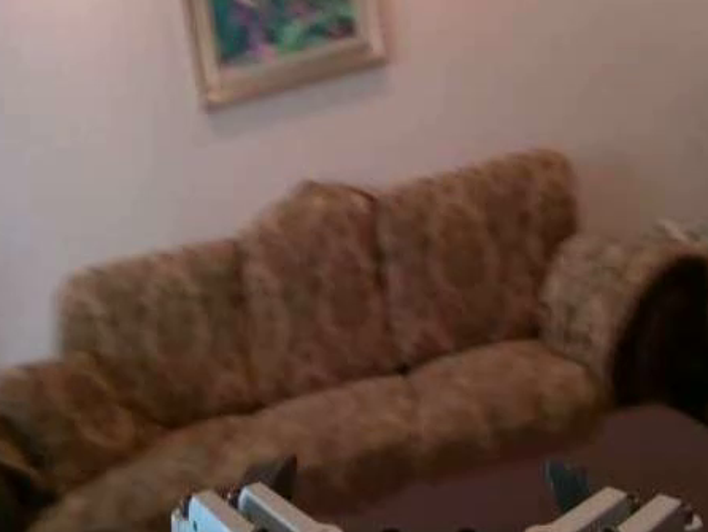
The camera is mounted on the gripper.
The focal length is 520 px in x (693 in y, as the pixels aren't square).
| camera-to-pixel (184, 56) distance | 2.24 m |
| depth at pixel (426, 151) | 2.21 m |
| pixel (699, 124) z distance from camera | 2.12 m |
